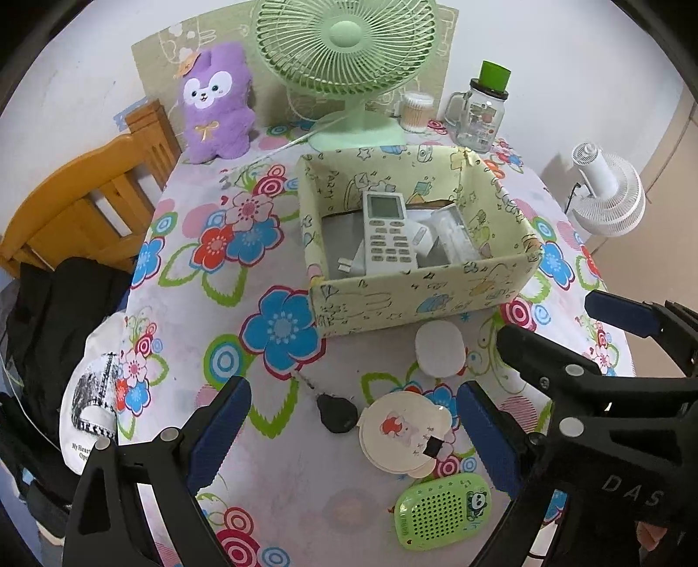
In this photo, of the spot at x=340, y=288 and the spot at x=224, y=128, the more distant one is the spot at x=224, y=128.
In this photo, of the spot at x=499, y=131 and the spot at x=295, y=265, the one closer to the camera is the spot at x=295, y=265.
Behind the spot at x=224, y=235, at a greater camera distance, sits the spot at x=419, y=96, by 0.07 m.
